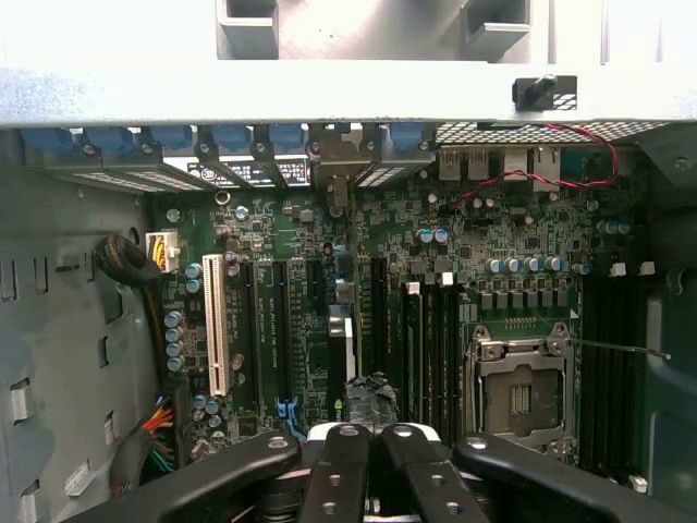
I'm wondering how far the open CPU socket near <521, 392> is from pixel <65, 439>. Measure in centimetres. Estimated: 25.9 centimetres.
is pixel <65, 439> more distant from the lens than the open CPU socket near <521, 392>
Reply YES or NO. NO
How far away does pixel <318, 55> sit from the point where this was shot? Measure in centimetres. Maybe 27.7 centimetres.
